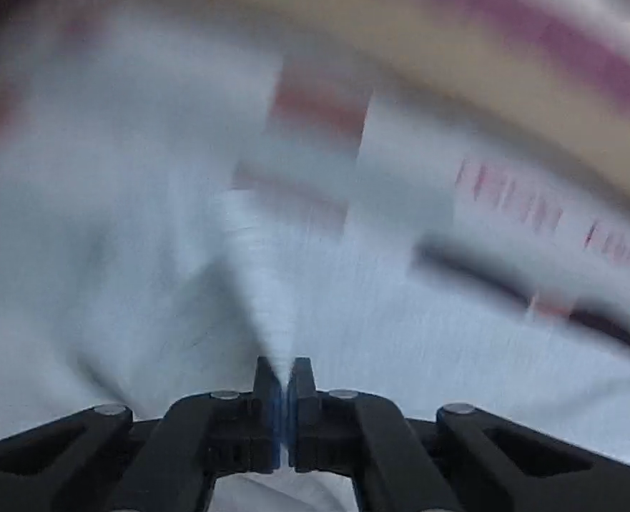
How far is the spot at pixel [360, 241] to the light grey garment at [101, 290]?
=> 138mm.
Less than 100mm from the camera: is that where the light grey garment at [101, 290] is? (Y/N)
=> N.
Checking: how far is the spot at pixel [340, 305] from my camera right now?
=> 260mm.
